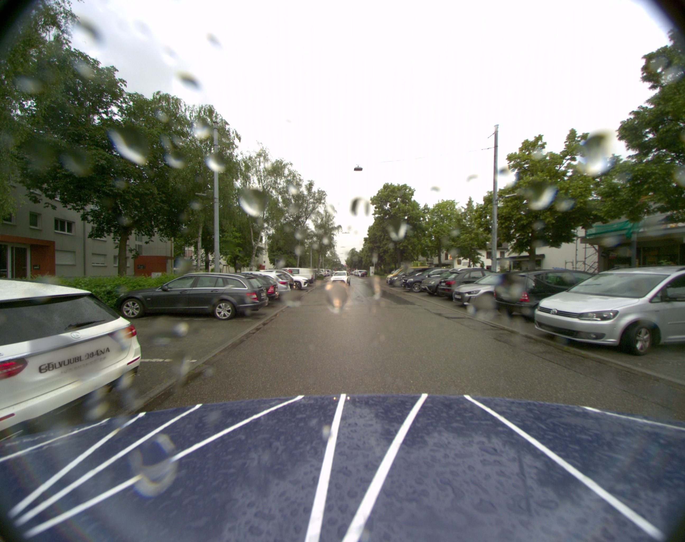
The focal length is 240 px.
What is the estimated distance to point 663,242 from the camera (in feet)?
50.6

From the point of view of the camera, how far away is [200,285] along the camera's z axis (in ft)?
24.8

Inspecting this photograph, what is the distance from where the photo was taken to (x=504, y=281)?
7.81 m

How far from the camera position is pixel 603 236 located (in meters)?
18.5

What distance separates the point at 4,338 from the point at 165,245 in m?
38.3

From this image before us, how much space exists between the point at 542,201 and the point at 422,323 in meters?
16.1

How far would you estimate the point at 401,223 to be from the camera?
29471 mm

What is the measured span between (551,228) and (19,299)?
25422 mm

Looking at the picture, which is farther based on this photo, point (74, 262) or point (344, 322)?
point (74, 262)

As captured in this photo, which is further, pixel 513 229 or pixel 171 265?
pixel 171 265

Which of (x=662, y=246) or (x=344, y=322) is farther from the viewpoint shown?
(x=662, y=246)

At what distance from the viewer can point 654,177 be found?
9208 millimetres

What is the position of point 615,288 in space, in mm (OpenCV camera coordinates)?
(6713, 362, 5947)

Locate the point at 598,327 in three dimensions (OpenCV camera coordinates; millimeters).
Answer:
(4834, 1016, 4560)

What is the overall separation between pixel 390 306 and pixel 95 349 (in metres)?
9.95

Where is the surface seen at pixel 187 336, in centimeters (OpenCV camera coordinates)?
(-398, 158, 612)

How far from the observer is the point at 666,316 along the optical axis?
440 cm

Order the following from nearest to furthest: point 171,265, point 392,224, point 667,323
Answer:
point 667,323 → point 392,224 → point 171,265

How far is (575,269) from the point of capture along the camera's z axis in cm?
2473

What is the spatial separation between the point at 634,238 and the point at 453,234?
15440 mm

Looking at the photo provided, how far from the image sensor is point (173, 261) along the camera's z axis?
3541 centimetres

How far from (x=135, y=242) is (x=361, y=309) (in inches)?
1367

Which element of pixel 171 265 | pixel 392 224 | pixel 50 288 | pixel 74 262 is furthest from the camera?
pixel 171 265
